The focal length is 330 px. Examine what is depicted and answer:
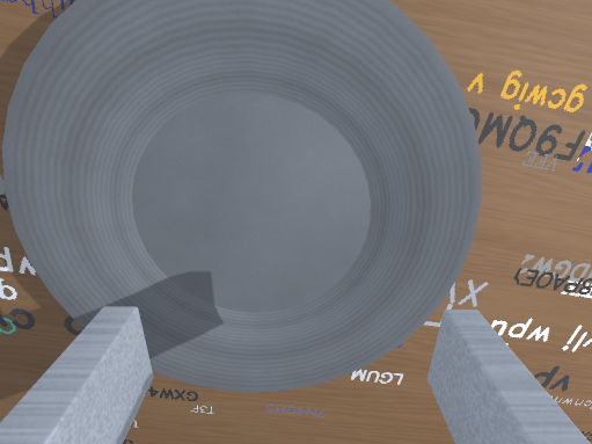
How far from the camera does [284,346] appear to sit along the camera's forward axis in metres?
0.15

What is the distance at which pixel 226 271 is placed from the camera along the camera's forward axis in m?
0.14

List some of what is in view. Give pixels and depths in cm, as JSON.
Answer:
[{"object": "plate", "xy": [245, 180], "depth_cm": 12.3}]

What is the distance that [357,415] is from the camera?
7.30 inches

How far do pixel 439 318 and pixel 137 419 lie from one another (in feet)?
0.56

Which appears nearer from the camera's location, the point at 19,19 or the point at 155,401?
the point at 19,19

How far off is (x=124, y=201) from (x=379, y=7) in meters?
0.11

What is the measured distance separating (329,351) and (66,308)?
11.0 cm

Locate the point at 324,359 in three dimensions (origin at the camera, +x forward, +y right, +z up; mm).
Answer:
(148, 13, -62)

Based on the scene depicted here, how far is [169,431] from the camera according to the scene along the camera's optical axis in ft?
0.62

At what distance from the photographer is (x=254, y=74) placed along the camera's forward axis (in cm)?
10.5

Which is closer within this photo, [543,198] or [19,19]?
[19,19]

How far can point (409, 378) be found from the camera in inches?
6.85

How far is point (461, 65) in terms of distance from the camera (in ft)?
0.37

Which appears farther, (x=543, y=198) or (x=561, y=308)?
(x=561, y=308)

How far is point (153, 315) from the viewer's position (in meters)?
0.14

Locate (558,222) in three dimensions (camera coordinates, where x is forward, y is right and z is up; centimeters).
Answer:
(13.7, 11.0, 0.0)

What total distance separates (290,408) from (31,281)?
0.464 ft
